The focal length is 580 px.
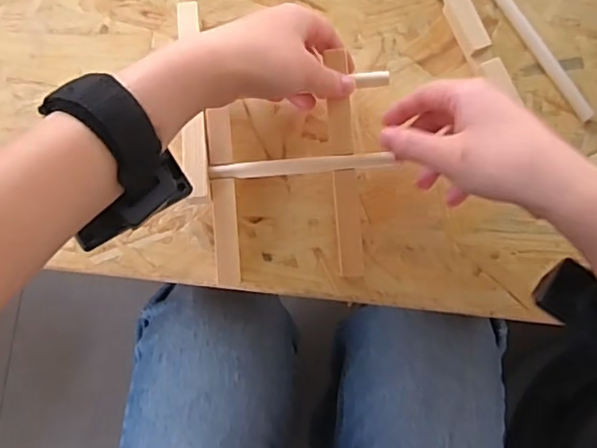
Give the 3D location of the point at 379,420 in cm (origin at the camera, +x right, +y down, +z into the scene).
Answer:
(6.8, 16.4, 48.5)

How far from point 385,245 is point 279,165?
0.092 meters

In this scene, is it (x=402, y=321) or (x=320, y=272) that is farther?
(x=402, y=321)

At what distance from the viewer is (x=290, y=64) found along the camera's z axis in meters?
0.320

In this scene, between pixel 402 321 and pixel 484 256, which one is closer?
pixel 484 256

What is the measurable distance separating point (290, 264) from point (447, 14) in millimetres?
221

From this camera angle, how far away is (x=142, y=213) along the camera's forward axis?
1.002ft

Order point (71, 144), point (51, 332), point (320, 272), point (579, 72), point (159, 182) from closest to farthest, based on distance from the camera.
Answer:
1. point (71, 144)
2. point (159, 182)
3. point (320, 272)
4. point (579, 72)
5. point (51, 332)

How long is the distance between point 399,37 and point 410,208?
5.17 inches

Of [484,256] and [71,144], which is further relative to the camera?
[484,256]

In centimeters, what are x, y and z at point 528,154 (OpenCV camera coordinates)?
(11.5, -3.5, 29.4)

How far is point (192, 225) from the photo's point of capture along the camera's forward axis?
39.6 centimetres

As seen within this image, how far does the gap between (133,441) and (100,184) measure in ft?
0.957

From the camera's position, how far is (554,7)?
0.449 meters

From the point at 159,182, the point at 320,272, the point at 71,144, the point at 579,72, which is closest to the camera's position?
the point at 71,144

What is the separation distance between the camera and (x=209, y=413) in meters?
0.444

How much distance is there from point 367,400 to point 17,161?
36.3cm

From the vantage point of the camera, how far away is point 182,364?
44.7cm

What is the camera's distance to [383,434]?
1.580 ft

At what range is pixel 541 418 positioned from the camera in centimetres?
71.6

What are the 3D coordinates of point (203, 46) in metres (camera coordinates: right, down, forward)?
(-0.047, -0.087, 0.282)

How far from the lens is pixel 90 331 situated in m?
0.887

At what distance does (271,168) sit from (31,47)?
0.203 m
